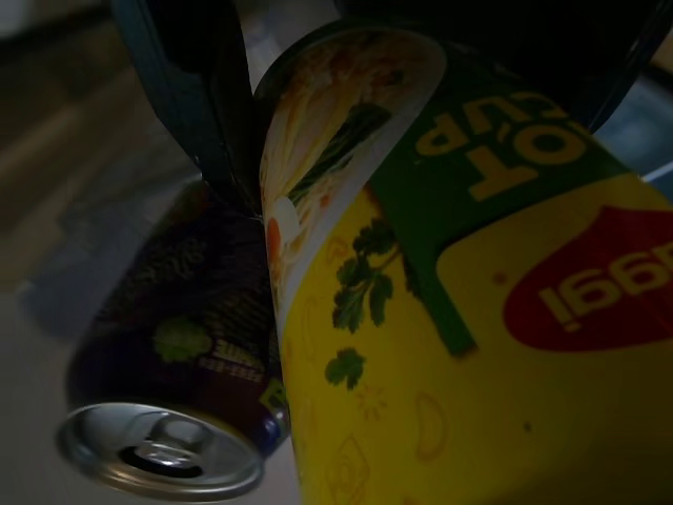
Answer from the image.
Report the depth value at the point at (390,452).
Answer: Approximately 2.1 in
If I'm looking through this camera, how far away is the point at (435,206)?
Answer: Approximately 2.3 in
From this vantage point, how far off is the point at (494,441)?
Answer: Approximately 1.8 in
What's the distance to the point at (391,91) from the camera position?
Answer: Approximately 2.4 in
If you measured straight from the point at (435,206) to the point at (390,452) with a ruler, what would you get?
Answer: Approximately 1.3 in
